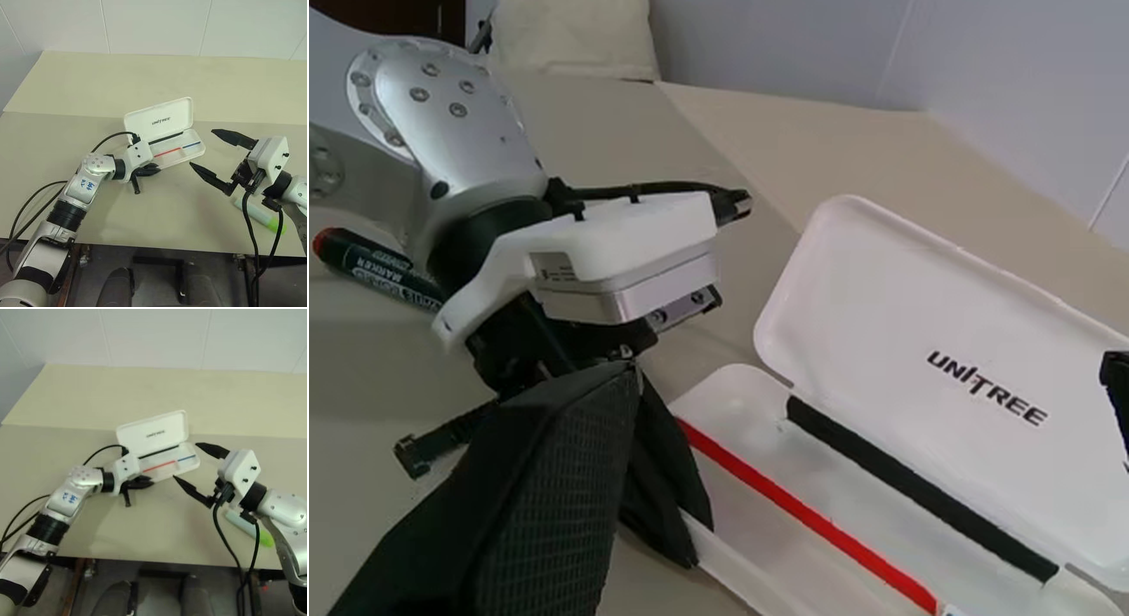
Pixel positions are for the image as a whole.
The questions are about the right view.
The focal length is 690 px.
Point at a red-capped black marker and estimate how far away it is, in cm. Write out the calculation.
Location: (370, 259)
Endpoints: (370, 288), (389, 248)
Span in the image = sqrt((389 - 370)**2 + (288 - 248)**2) = 44 px
Real span ~ 2.1 cm
Depth = focal length * real span / span in the image = 690 * 2.1 / 44 = 32.9 cm
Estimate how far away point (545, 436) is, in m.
0.072
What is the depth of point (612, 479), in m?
0.090
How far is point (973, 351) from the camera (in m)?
0.297
